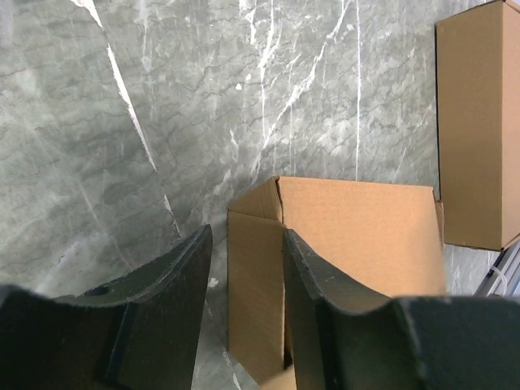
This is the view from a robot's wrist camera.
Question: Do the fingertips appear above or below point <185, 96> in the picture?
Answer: Below.

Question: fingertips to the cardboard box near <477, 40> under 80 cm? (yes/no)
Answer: Yes.

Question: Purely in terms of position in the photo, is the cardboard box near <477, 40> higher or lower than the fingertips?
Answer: Higher.

